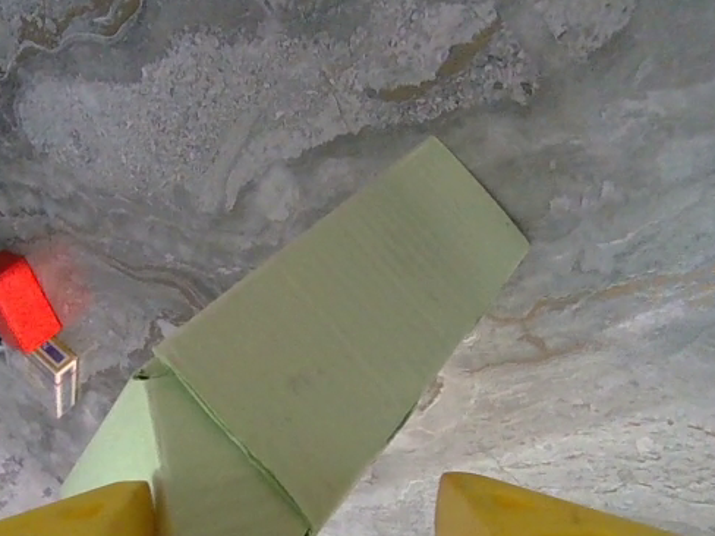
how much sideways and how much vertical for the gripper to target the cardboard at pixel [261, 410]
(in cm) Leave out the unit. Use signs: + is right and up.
-0.6, +1.2
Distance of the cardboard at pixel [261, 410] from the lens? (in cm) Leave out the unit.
9.7
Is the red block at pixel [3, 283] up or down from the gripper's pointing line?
down
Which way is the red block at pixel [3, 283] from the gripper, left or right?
left
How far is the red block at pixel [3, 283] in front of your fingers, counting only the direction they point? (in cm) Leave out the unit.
25.3
